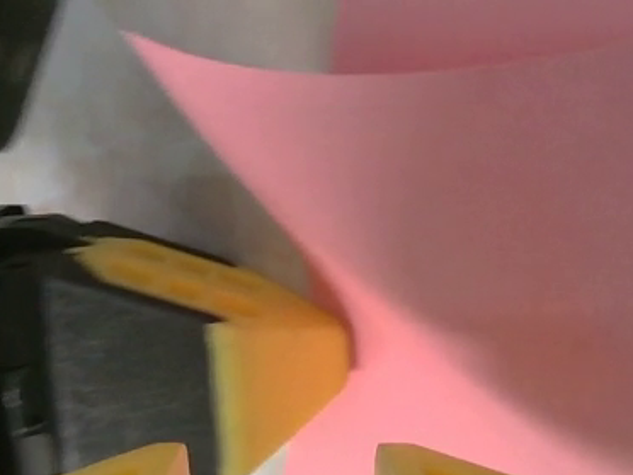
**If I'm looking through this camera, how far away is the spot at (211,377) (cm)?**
Around 11.9 centimetres

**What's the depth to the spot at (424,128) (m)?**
Around 0.132 metres

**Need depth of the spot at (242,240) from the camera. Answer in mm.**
Around 171 millimetres

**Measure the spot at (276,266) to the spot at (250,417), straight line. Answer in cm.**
Around 5.0 centimetres

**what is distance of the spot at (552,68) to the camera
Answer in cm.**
Around 11.4 centimetres

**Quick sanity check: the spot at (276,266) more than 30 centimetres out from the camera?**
Nope

